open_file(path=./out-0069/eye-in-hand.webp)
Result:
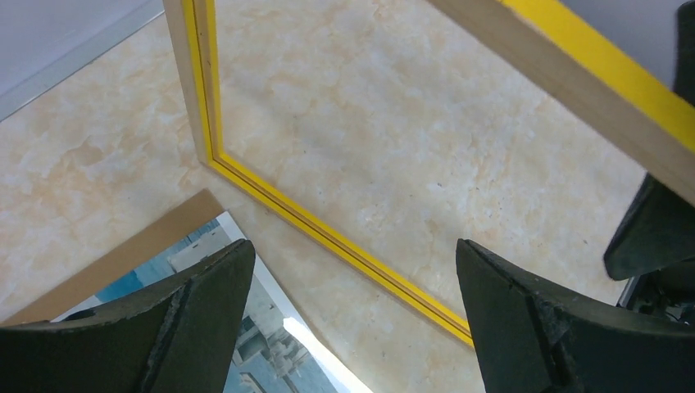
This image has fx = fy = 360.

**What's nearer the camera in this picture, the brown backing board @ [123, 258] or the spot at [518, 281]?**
spot at [518, 281]

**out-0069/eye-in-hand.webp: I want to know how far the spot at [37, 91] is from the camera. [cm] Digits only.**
37.8

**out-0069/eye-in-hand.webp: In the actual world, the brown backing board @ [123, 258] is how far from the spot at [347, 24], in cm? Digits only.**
39.9

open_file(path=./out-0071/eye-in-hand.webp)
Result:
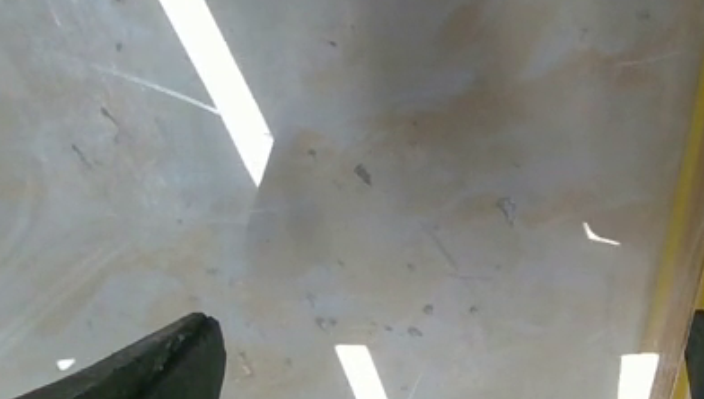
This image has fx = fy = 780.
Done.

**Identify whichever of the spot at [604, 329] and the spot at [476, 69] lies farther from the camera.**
spot at [604, 329]

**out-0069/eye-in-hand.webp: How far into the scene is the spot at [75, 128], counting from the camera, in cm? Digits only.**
37.8

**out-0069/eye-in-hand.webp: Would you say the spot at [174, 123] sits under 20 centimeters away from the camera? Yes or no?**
no

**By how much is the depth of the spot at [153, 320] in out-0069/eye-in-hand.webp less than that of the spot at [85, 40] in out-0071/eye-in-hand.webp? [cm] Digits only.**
7.8

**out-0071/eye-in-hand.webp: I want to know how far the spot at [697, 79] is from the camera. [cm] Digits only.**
13.6

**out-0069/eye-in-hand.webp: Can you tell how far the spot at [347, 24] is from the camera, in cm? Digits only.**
48.8

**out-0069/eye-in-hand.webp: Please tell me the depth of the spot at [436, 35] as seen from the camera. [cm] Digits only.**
52.2

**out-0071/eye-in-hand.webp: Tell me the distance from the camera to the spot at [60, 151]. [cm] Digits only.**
16.6

